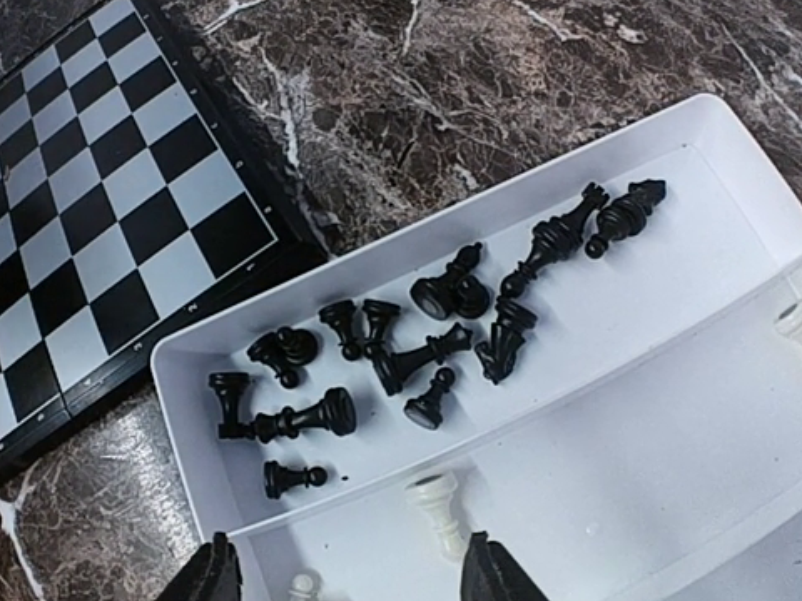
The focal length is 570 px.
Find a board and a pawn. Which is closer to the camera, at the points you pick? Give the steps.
Board: at (106, 207), depth ≈ 27.9 cm
Pawn: at (281, 479), depth ≈ 21.2 cm
Comparison: 21.2 < 27.9
Closer to the camera: pawn
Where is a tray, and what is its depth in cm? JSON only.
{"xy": [685, 483], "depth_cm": 18.5}
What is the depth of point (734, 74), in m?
0.244
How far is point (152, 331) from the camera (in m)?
0.246
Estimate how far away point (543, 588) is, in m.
0.185
